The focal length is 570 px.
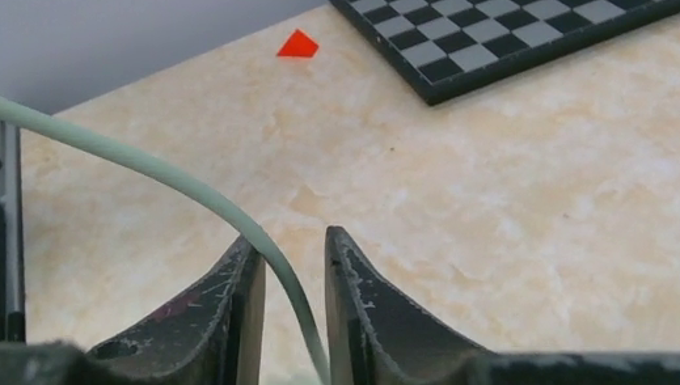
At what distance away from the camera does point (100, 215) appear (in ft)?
1.692

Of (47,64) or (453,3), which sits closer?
(453,3)

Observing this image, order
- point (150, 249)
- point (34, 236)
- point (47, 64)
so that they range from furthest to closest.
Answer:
point (47, 64) → point (34, 236) → point (150, 249)

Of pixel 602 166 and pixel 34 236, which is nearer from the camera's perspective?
pixel 602 166

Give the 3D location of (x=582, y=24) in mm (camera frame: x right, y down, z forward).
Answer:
(239, -167, 561)

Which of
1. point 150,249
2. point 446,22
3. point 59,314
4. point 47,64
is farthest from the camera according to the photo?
point 47,64

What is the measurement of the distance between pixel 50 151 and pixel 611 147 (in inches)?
21.97

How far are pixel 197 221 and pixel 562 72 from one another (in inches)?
14.48

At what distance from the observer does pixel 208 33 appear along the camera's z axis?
2.469ft

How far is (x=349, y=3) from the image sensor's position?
2.263 feet

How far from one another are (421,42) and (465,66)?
6.8 centimetres

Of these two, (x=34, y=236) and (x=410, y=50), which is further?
(x=410, y=50)

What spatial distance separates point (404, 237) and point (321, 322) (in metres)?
0.092

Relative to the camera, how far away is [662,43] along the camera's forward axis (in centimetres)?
54.9

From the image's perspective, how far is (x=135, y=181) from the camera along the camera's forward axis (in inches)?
21.11

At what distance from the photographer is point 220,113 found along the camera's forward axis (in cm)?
60.1

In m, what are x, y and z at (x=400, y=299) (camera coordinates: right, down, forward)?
(0.010, 0.018, 0.099)

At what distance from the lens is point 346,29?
68.3 centimetres

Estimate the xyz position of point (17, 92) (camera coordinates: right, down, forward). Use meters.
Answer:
(-0.411, -0.127, 0.692)

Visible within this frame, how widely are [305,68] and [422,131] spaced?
182 mm

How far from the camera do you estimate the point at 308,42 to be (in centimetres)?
66.4

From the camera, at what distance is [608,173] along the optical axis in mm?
444

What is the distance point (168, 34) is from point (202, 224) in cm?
36.0
